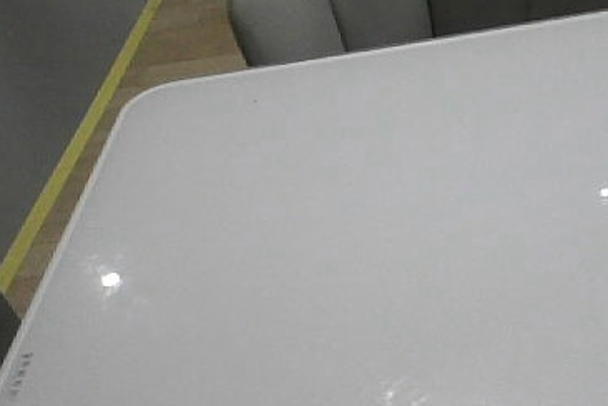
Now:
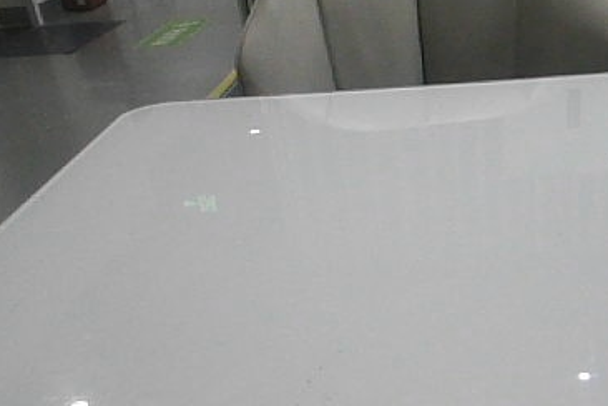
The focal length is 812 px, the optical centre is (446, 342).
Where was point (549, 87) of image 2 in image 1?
[567, 36]
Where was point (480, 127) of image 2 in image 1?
[500, 108]
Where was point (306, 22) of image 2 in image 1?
out of view
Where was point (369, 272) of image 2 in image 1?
[411, 342]
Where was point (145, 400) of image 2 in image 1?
out of view
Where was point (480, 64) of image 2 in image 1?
out of view
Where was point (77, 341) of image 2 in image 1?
out of view
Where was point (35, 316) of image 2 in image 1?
out of view
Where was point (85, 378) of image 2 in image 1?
out of view
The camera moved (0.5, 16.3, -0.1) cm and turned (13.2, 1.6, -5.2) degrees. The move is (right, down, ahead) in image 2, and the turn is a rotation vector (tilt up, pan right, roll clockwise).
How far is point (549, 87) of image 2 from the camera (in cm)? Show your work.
Match in image 1: (567, 36)
Lens distortion: small
Corrected for the turn = (567, 36) rotated by (-13.2, -1.6, 5.2) degrees = (555, 247)
Disparity in y = 247 - 87 = 160 px
Pixels from centre = 247 - 342 = -95 px
Depth = (focal length * move down - pixels from centre * move ahead) / disparity = (812 * 16.3 - (-95) * (-0.1)) / 160 = (13235.6 - 9.5) / 160 = 13226.1 / 160 = 82.7 cm
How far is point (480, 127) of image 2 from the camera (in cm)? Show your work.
Match in image 1: (500, 108)
Lens distortion: small
Corrected for the turn = (500, 108) rotated by (-13.2, -1.6, 5.2) degrees = (487, 306)
Disparity in y = 306 - 127 = 179 px
Pixels from centre = 306 - 342 = -36 px
Depth = (focal length * move down - pixels from centre * move ahead) / disparity = (812 * 16.3 - (-36) * (-0.1)) / 179 = (13235.6 - 3.6) / 179 = 13232 / 179 = 73.9 cm
